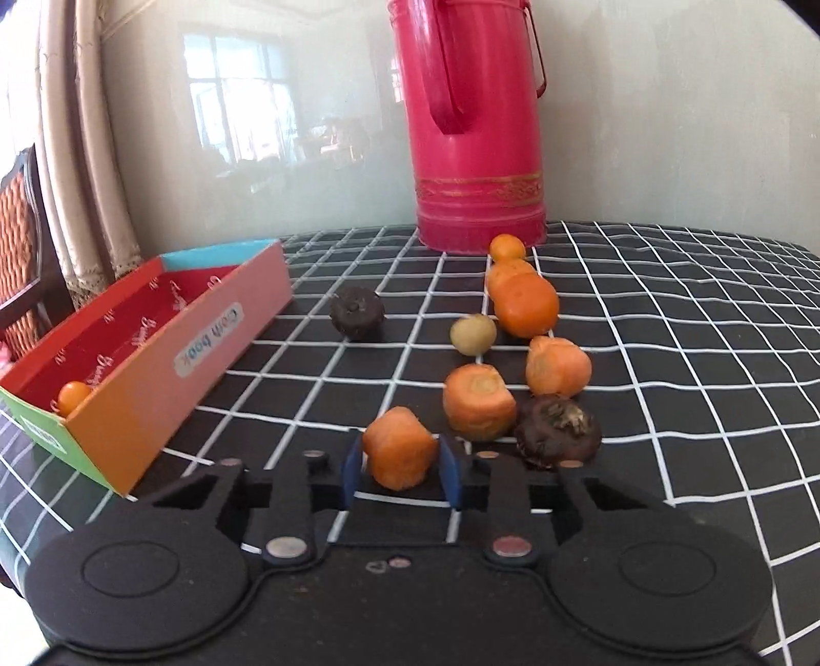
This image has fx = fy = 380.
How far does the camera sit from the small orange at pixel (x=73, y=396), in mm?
roughly 191 millimeters
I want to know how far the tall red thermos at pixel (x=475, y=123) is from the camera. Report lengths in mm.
roughly 298 millimeters
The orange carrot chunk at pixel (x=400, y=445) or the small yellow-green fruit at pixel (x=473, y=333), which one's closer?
the orange carrot chunk
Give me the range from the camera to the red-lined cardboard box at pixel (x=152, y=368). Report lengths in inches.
roughly 7.0 inches
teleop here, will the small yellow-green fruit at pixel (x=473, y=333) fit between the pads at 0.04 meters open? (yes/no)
yes
